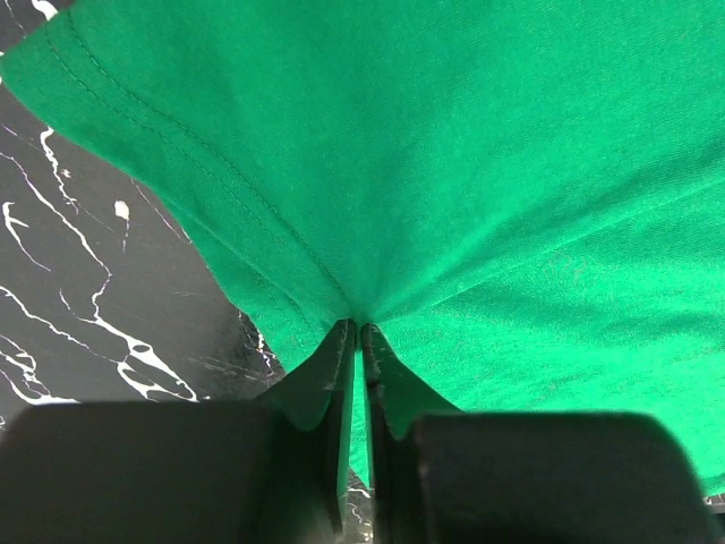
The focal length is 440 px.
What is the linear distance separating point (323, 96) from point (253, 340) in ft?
0.329

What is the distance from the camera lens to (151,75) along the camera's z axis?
116 millimetres

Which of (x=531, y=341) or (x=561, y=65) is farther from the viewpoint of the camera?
(x=531, y=341)

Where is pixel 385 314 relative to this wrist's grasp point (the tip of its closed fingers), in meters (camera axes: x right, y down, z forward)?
(0.009, -0.006, 0.004)

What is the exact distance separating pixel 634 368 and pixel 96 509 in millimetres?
192

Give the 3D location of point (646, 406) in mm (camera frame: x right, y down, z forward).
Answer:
(121, 56, 188)

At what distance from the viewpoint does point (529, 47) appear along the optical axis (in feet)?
0.358

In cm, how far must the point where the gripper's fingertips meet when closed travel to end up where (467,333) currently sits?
4.1

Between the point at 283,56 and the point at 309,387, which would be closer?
the point at 309,387

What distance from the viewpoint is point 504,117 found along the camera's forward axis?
0.393 feet

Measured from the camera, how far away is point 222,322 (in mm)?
172

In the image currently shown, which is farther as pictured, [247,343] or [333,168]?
[247,343]

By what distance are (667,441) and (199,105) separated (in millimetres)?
127

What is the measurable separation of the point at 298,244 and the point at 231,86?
5.0cm

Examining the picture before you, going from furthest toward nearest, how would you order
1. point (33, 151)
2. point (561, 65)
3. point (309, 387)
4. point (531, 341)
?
point (531, 341)
point (33, 151)
point (561, 65)
point (309, 387)

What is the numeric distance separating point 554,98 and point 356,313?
0.088 meters

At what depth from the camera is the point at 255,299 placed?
0.157 meters

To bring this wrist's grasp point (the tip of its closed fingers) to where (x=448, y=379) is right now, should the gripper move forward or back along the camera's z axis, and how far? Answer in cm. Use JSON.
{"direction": "forward", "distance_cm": 2.9}

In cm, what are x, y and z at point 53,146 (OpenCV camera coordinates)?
(-9.3, -3.9, 13.1)

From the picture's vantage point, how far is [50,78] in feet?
0.383

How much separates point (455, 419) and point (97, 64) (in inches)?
5.08

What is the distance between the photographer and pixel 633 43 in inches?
4.23

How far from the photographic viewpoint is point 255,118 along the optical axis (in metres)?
0.123

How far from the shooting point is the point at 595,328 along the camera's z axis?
15.8 centimetres

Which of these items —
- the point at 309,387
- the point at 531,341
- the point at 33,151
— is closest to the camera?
the point at 309,387

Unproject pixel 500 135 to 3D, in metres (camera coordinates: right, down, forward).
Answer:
(0.038, -0.039, 0.122)

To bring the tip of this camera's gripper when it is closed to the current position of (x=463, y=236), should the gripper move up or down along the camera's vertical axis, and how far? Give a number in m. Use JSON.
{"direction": "up", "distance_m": 0.032}
